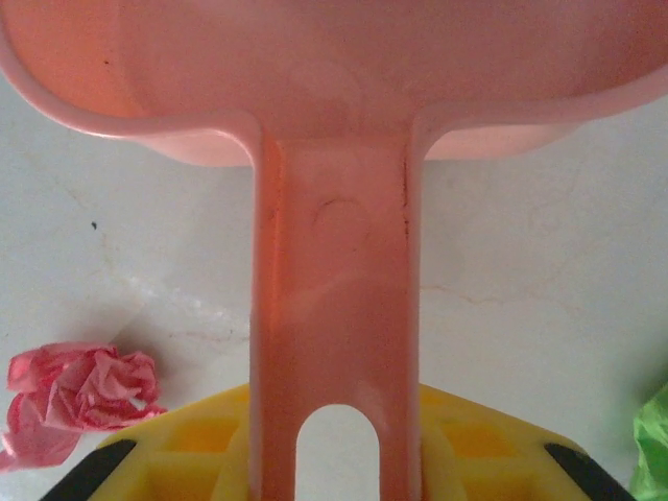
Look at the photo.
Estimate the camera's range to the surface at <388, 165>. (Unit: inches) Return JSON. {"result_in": 2.6}
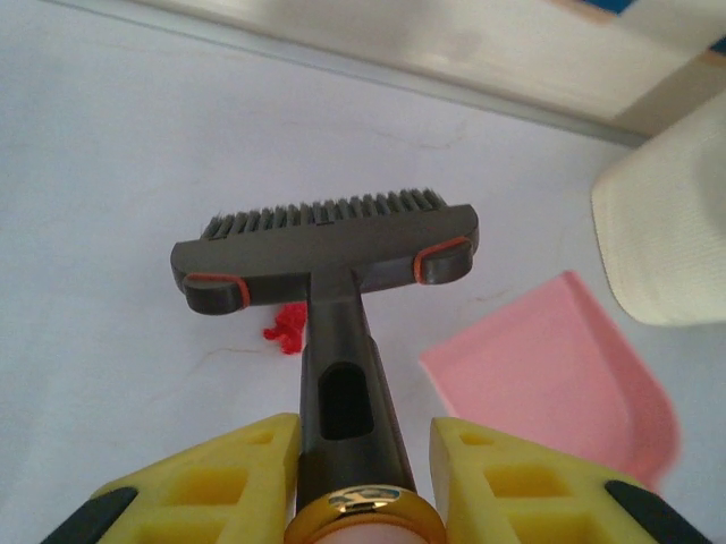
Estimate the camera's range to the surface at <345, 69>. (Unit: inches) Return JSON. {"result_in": 18.6}
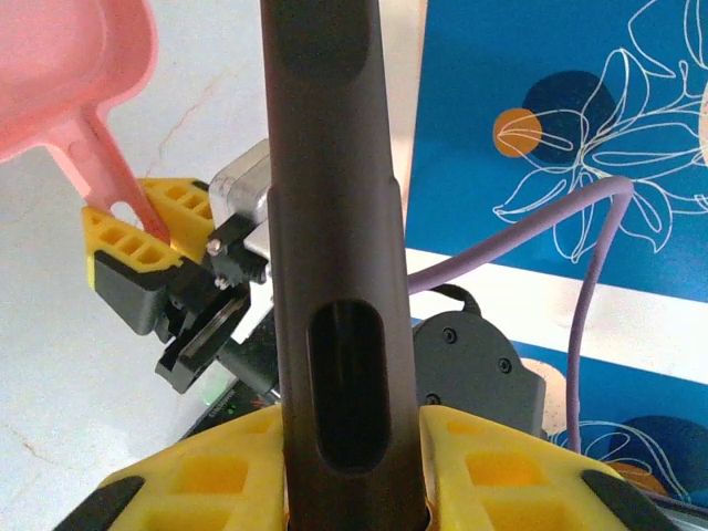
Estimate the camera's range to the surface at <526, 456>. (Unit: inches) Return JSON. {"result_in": 2.8}
